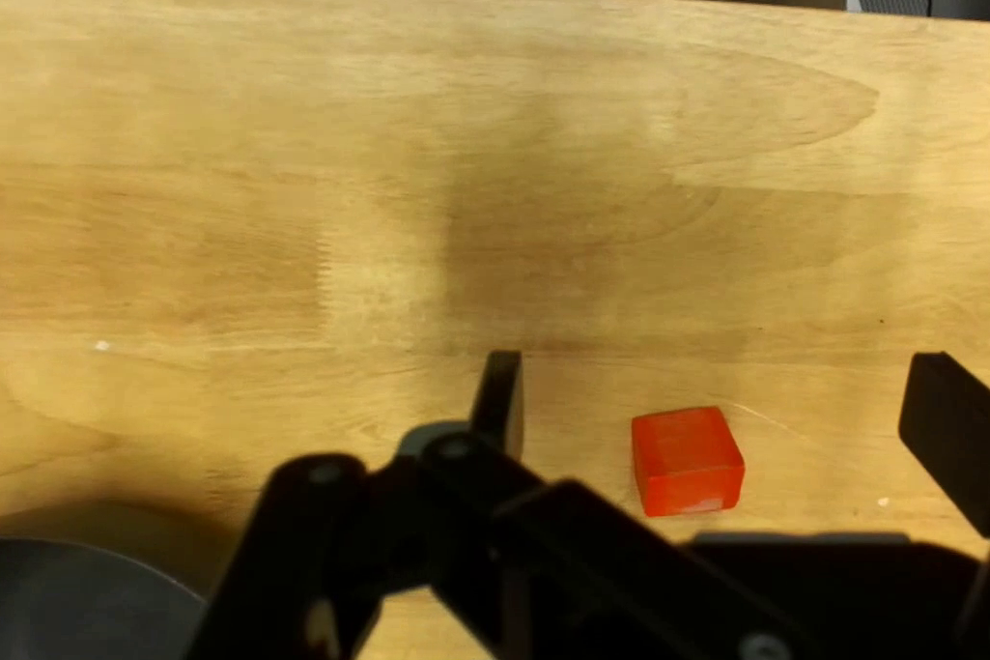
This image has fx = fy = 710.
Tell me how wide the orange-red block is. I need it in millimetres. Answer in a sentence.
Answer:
I'd estimate 43 mm.
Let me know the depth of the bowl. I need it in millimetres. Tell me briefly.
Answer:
Maybe 302 mm.
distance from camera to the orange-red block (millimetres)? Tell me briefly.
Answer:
Somewhere near 279 mm.
